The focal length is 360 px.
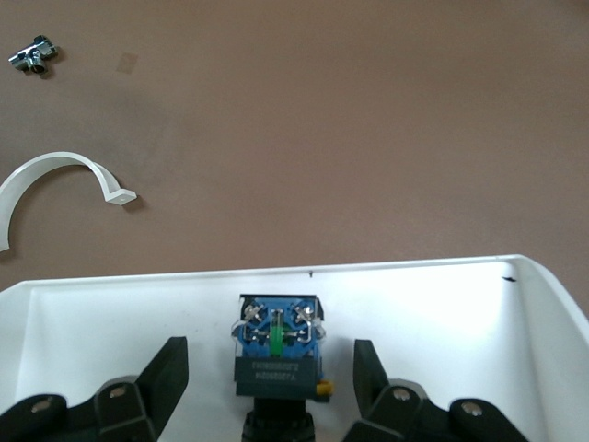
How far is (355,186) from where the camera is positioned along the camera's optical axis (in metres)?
0.399

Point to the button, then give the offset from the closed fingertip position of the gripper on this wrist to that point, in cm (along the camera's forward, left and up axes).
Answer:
[276,349], offset (-1.9, -0.3, 0.8)

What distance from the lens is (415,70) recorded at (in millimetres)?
421

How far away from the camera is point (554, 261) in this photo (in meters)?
0.355

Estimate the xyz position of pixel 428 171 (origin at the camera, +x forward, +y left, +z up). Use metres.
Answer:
(0.392, -0.145, 0.056)

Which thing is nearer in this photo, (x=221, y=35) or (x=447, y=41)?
(x=447, y=41)

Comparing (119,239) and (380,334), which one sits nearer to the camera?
(380,334)

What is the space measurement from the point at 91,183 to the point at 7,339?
0.294m

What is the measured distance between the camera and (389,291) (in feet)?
0.554

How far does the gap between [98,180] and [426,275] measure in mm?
425

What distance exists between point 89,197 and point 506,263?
45.5 cm

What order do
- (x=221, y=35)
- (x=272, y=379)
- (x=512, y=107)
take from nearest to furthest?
(x=272, y=379) → (x=512, y=107) → (x=221, y=35)

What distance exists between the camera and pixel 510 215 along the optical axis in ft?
1.215

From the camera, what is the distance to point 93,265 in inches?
16.55

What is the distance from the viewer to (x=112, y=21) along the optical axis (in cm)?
49.7

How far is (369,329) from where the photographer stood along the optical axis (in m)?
0.168

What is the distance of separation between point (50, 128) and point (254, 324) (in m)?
0.480

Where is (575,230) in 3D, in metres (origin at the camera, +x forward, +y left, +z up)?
(0.359, -0.284, -0.008)
